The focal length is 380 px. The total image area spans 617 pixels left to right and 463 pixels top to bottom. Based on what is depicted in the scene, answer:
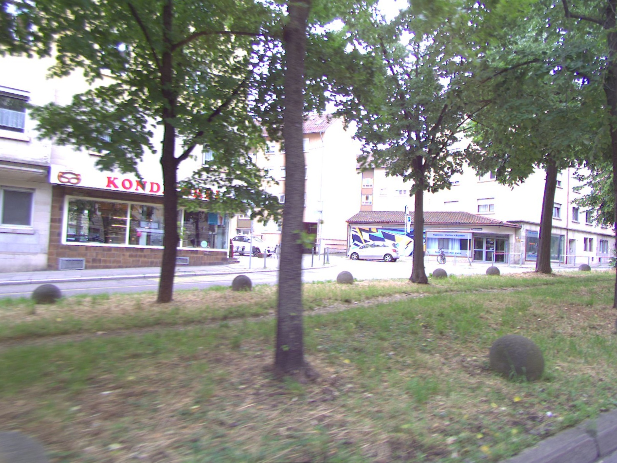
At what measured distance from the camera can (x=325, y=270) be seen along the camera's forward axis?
16.1m

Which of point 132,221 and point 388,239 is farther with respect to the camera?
point 388,239

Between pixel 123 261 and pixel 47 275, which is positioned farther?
pixel 123 261

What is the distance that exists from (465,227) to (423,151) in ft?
81.5

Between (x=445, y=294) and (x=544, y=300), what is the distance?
1.86m

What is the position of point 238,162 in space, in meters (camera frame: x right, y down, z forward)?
(-1.49, -1.41, 8.06)

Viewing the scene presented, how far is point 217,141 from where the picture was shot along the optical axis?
634 cm

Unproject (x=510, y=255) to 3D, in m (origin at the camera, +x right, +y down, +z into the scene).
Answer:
(17.38, 1.97, 32.88)

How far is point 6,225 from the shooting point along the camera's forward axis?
14.3 meters

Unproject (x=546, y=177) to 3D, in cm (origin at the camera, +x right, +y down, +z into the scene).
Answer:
(931, -203, 1501)

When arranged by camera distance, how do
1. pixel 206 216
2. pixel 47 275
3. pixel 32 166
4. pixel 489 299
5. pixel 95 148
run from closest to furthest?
pixel 95 148, pixel 489 299, pixel 47 275, pixel 32 166, pixel 206 216

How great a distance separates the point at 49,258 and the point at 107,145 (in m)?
11.6

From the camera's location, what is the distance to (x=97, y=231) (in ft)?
64.1

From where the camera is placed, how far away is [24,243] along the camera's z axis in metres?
14.4

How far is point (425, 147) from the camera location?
10276 millimetres

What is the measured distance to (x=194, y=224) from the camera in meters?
22.2

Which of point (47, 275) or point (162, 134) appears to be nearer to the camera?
point (162, 134)

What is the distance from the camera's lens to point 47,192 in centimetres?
1476

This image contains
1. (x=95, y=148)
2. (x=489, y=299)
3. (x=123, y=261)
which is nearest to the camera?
(x=95, y=148)

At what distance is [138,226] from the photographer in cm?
2062

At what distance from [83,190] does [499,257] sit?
3192cm

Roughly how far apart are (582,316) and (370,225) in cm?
3024

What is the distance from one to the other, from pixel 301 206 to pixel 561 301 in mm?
6790
